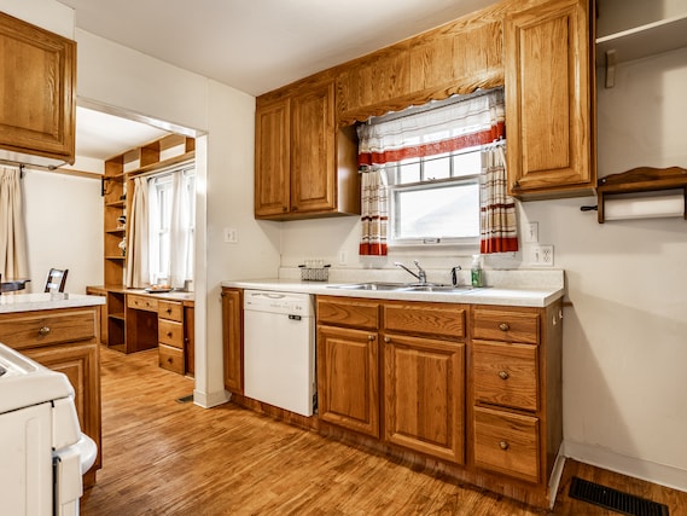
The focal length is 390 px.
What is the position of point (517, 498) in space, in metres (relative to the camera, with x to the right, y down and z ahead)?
(0.79, 1.10, 1.81)

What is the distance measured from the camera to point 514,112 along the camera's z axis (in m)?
2.00

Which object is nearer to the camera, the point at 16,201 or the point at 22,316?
the point at 22,316

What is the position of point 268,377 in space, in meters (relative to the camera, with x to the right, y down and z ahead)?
(-0.51, 0.81, 2.65)

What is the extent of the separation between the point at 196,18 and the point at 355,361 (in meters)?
2.15

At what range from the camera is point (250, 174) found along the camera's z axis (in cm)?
326

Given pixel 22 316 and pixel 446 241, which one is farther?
pixel 446 241

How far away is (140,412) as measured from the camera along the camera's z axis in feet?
9.13

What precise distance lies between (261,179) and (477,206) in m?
1.71

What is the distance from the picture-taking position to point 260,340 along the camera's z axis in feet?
8.85

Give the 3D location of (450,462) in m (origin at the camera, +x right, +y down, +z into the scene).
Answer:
(0.53, 1.00, 1.94)

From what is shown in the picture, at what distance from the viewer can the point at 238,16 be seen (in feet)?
7.23

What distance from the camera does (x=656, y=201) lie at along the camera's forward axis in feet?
6.11

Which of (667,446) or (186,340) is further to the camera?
(186,340)

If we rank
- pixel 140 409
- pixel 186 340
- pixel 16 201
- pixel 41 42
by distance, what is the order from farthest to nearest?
1. pixel 16 201
2. pixel 186 340
3. pixel 140 409
4. pixel 41 42

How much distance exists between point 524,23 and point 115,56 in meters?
2.38

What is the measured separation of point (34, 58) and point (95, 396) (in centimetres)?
173

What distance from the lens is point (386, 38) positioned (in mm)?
2430

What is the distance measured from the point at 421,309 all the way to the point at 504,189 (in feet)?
2.96

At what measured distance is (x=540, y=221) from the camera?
7.40 ft

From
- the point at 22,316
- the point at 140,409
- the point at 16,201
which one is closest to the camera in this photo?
the point at 22,316

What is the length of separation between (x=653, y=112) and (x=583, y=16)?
1.96 ft

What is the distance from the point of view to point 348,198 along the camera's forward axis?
2887mm
